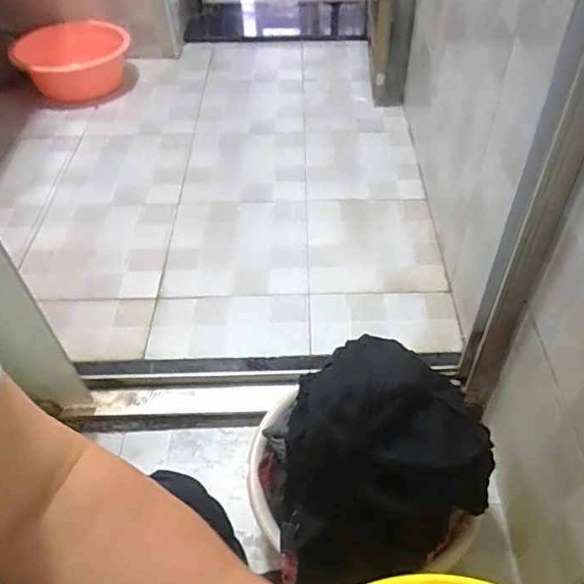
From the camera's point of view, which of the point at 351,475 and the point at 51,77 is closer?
the point at 351,475

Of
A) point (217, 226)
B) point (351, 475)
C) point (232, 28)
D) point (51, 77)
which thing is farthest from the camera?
point (232, 28)

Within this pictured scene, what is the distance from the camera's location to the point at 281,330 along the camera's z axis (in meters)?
1.018

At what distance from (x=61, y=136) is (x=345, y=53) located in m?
1.077

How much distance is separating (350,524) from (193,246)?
78.6 centimetres

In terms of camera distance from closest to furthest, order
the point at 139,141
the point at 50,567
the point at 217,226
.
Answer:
1. the point at 50,567
2. the point at 217,226
3. the point at 139,141

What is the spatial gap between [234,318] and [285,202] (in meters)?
0.397

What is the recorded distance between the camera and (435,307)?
1.052 m

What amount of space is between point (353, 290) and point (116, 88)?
3.808ft

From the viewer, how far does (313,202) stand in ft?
4.284

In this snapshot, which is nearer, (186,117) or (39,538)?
(39,538)

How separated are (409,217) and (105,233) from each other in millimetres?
682

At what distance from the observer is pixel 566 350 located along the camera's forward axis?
0.603 m

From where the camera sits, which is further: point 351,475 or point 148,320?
point 148,320

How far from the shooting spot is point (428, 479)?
1.942 feet

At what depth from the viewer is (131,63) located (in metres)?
1.889

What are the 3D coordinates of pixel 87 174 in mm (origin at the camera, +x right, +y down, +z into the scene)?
(-527, -303, 1439)

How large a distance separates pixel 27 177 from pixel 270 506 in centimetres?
115.4

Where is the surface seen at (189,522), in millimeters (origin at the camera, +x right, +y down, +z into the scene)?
(-60, 134, 313)

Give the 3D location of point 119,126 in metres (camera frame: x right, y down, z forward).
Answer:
(-0.492, -0.471, 1.595)

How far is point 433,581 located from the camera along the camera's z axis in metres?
0.441

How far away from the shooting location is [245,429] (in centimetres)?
91.1

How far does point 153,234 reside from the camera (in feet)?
3.960
